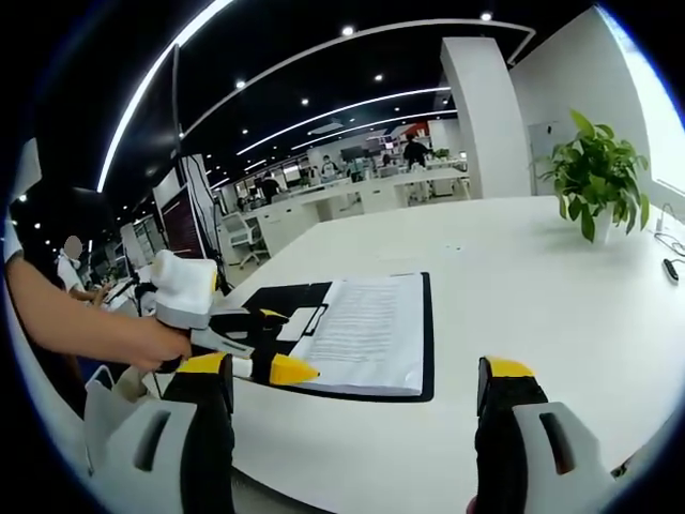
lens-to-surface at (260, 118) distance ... 150.1 in.
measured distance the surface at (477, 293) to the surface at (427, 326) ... 5.0 in.
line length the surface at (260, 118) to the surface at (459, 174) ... 160.9 in.
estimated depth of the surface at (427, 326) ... 13.6 in.
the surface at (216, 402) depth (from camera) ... 2.4 in.
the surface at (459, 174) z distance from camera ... 87.5 in.
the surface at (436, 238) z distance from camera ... 26.5 in.
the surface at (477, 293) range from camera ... 14.9 in.
